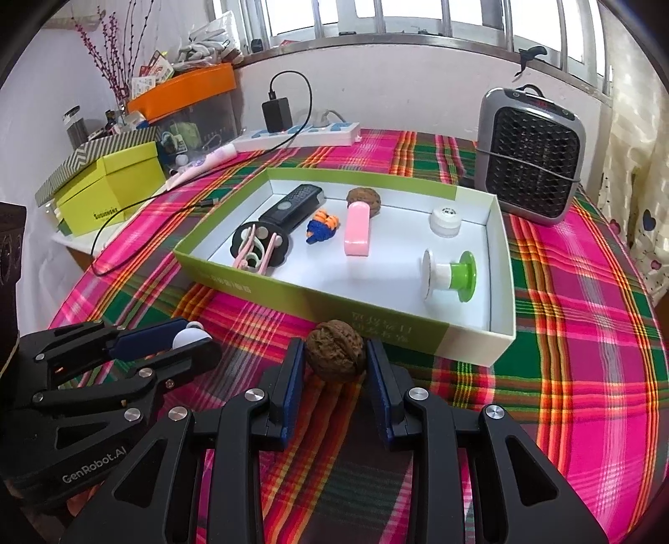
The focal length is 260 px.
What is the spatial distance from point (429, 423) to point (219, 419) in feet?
0.206

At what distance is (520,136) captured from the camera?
158mm

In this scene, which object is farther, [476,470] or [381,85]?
[381,85]

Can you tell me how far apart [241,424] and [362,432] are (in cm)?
7.5

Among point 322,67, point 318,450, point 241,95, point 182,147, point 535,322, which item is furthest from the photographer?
point 241,95

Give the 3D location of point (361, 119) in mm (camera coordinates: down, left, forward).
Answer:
(-361, -64, 495)

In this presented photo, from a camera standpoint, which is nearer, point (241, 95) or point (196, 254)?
point (196, 254)

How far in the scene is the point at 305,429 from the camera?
0.118m

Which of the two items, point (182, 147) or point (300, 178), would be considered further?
point (182, 147)

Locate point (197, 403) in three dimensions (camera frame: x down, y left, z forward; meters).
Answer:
(0.076, 0.084, 0.131)

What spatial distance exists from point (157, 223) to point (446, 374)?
1.252 ft

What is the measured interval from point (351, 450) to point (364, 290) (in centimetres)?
10.5

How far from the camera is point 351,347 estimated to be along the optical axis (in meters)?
0.107

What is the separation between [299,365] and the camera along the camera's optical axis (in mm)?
100

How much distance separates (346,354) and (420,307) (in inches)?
2.99

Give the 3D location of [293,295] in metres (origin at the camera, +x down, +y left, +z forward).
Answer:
(0.008, 0.022, 0.145)

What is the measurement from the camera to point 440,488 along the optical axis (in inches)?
1.61

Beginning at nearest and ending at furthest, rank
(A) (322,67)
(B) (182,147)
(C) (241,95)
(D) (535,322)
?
(D) (535,322)
(A) (322,67)
(B) (182,147)
(C) (241,95)

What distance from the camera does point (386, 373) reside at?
0.089 metres

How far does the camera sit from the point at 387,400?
0.247 feet

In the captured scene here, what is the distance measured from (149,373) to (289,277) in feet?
0.402

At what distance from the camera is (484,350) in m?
0.115

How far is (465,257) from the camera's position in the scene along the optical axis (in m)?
0.149
